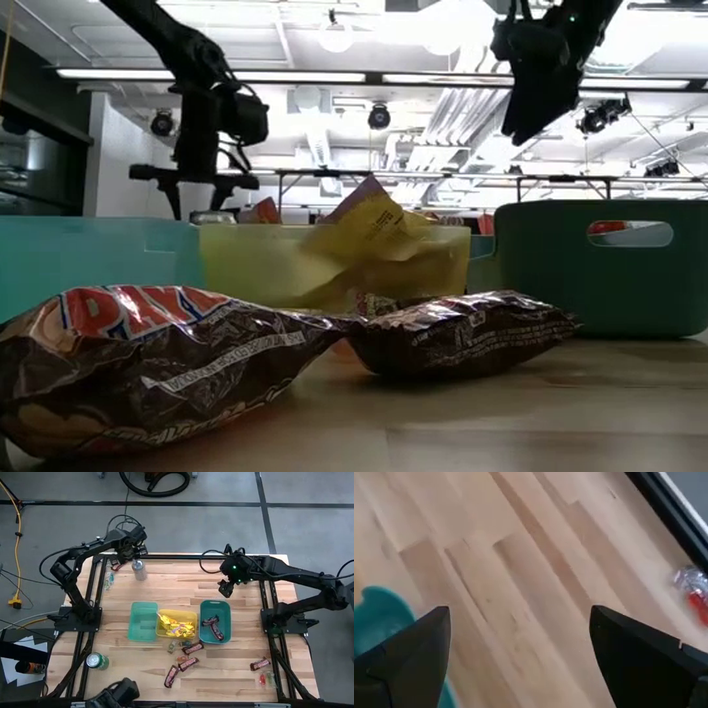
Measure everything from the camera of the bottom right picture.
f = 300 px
Query: Which way is the red sweet at column 701, row 601 from the gripper, left or right?
Result: Right
Query: What's the approach distance from the fingertips to the red sweet at column 701, row 601? I need it in centimeters.
Result: 19.1 cm
